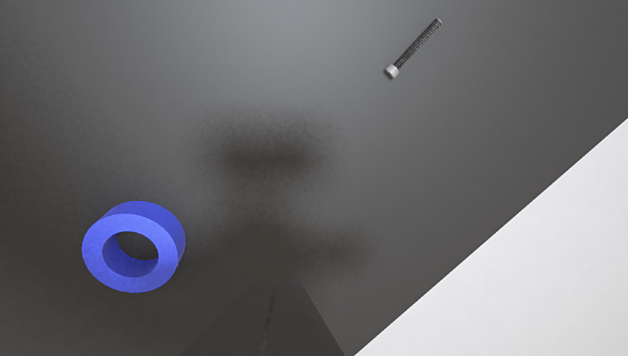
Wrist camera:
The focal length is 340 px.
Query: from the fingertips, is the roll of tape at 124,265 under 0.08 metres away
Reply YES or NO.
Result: NO.
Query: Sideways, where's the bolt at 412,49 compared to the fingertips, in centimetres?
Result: right: 6.8
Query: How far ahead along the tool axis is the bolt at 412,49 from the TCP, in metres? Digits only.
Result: 0.124
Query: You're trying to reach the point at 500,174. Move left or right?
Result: right
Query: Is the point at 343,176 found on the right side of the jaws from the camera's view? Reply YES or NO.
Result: YES.
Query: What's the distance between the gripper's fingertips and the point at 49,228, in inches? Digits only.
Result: 7.6
